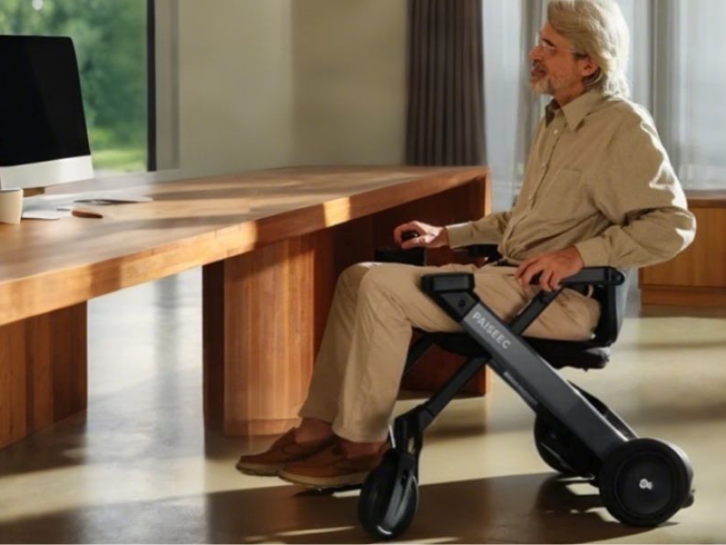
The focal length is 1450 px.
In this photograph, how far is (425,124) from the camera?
9177 millimetres

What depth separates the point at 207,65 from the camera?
8.23 metres

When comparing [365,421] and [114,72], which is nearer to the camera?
[365,421]

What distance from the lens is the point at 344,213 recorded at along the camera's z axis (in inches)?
146

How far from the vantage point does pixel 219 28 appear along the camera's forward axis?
8210 mm

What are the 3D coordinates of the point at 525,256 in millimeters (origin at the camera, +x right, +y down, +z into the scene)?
(393, -38, 3495)

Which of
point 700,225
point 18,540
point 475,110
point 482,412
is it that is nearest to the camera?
point 18,540

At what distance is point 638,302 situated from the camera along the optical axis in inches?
285

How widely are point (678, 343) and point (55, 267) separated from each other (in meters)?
4.06

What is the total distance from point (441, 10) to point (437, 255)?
452cm

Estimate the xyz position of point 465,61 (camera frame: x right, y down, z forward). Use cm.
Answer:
(63, -131, 898)

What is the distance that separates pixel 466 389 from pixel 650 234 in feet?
5.55

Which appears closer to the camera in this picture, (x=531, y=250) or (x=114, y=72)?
(x=531, y=250)

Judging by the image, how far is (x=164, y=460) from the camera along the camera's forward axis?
3.88 metres

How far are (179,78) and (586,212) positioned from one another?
5.21m

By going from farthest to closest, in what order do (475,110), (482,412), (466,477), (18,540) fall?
1. (475,110)
2. (482,412)
3. (466,477)
4. (18,540)

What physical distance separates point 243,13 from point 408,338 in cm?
552

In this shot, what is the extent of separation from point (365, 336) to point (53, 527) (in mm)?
828

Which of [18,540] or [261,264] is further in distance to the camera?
[261,264]

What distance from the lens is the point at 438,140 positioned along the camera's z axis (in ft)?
29.9

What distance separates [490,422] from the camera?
172 inches

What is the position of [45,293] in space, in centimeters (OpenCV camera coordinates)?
(-49, 3, 222)

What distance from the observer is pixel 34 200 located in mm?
3650
